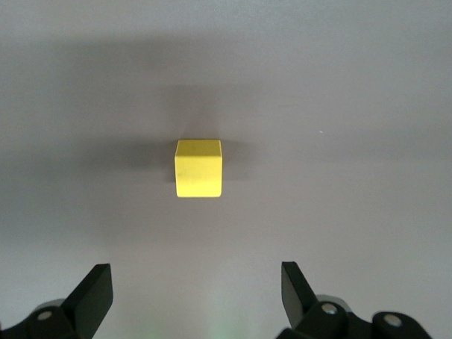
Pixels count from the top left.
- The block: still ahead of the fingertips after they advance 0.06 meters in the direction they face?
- Yes
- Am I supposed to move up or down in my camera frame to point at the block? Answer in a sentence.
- The gripper should go up.
